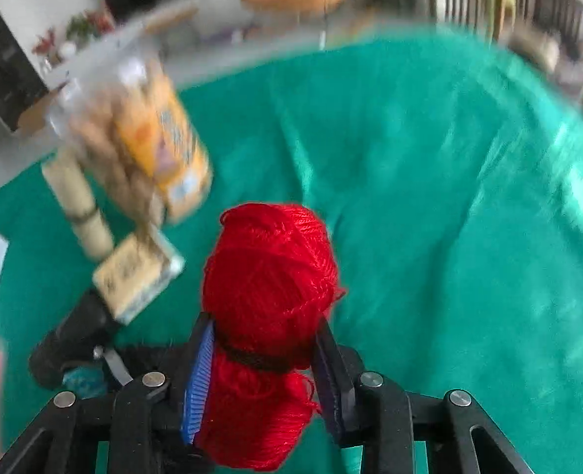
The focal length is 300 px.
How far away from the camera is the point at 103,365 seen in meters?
0.187

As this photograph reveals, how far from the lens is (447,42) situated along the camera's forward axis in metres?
0.436

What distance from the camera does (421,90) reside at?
0.354m

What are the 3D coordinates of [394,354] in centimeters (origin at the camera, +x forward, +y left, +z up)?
(19.1, -7.2, -8.0)

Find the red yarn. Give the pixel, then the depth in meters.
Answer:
(270, 276), 0.108 meters

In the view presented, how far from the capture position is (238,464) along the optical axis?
9.8 cm

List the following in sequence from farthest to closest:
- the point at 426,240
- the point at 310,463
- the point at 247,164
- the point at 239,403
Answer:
the point at 247,164 → the point at 426,240 → the point at 310,463 → the point at 239,403

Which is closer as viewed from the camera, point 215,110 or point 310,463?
point 310,463

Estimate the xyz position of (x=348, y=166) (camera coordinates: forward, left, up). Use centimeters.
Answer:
(29.6, -5.7, 6.9)

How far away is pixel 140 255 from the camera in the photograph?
0.819ft

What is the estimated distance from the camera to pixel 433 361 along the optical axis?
18.2cm

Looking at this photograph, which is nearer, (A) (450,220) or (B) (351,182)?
(A) (450,220)

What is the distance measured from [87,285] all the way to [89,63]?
2.906 m

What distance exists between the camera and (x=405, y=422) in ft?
0.194

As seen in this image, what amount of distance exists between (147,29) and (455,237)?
2803 millimetres

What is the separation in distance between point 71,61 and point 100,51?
1.126ft

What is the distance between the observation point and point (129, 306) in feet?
0.747

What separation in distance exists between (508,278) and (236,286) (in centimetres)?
21.8
